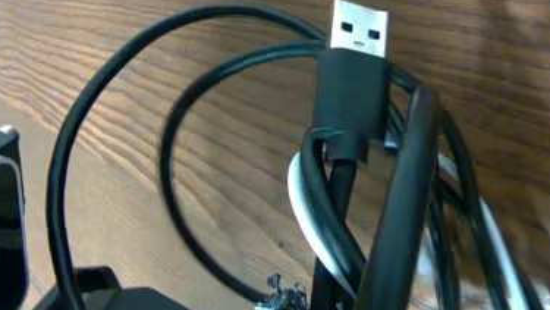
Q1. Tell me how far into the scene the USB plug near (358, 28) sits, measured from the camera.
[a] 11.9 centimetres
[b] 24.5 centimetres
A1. a

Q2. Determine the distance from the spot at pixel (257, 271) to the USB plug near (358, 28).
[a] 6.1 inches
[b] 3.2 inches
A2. a

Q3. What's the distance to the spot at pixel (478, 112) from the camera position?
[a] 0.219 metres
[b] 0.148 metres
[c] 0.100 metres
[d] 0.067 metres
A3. b

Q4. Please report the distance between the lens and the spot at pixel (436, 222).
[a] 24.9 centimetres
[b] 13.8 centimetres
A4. b

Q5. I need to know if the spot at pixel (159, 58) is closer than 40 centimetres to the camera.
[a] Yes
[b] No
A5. a

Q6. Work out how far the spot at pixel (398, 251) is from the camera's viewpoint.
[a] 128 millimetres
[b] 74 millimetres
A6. b

